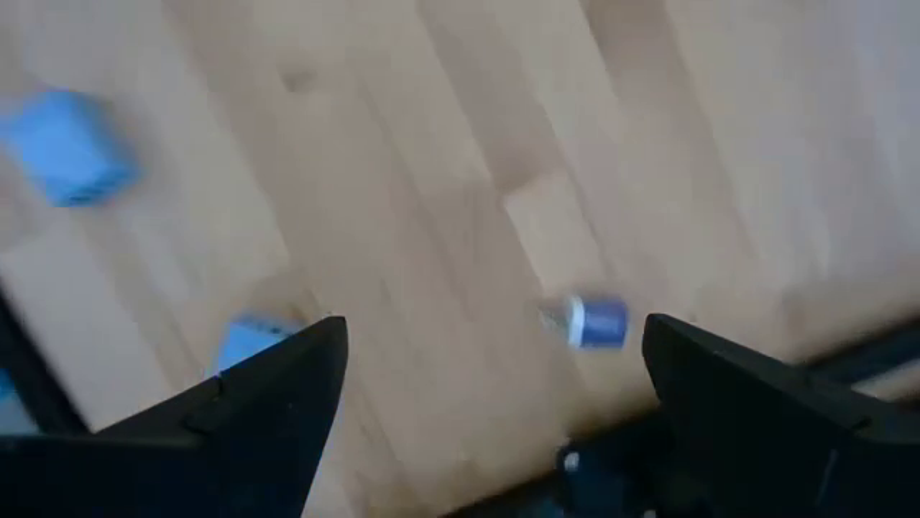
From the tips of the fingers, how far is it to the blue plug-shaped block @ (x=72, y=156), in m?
around 0.298 m
